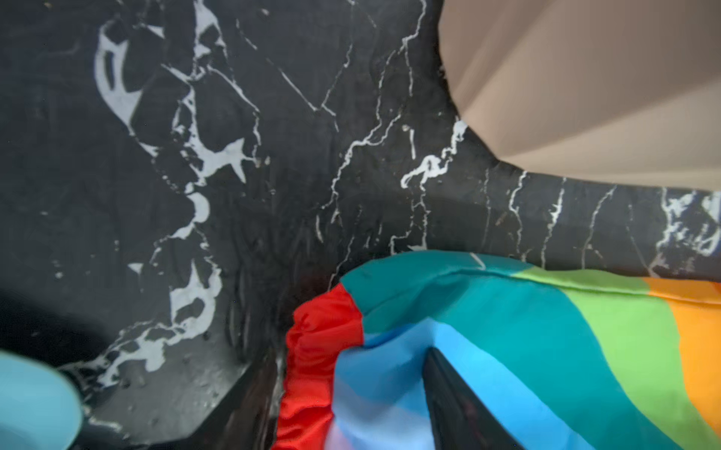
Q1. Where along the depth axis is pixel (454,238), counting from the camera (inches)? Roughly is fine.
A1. 4 inches

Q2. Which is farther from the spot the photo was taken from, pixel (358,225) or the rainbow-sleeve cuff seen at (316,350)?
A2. pixel (358,225)

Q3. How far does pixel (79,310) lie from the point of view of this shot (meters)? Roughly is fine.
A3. 0.08 meters

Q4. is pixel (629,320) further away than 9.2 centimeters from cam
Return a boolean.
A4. true

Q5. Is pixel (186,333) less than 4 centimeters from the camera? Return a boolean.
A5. false

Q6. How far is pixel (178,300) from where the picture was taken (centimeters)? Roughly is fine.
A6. 9 centimeters

